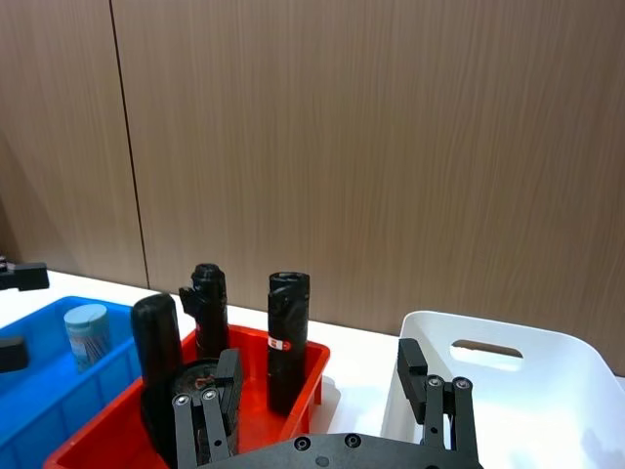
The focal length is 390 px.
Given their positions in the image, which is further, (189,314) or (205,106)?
(205,106)

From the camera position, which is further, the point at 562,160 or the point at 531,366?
the point at 562,160

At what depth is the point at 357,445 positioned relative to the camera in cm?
10.9

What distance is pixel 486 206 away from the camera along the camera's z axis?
1.682 feet

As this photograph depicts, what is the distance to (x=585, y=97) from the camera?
44.2 cm

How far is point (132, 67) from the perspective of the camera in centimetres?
60.5

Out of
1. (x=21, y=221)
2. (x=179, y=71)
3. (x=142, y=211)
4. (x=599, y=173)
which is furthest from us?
(x=21, y=221)

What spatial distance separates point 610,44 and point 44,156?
0.879 metres

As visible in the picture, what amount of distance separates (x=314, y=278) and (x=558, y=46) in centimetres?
44.2

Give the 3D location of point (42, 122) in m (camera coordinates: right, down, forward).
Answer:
(-0.484, -0.203, 0.687)

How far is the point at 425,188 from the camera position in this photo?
530 millimetres

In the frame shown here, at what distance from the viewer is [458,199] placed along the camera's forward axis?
0.522 metres

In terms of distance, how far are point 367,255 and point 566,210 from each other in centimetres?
26.7

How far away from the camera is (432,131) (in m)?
0.505

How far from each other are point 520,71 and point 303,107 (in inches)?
10.88

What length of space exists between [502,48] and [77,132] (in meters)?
0.677

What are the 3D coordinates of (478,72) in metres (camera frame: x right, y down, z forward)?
(0.205, -0.199, 0.468)

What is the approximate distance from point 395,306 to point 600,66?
1.297 feet

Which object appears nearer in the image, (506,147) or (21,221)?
(506,147)

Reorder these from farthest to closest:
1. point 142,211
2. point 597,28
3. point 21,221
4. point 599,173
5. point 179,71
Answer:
point 21,221 > point 142,211 > point 179,71 > point 599,173 > point 597,28

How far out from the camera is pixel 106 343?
50.4 cm

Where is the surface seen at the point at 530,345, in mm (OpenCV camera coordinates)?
(246, 123, 426)

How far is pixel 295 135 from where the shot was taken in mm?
562
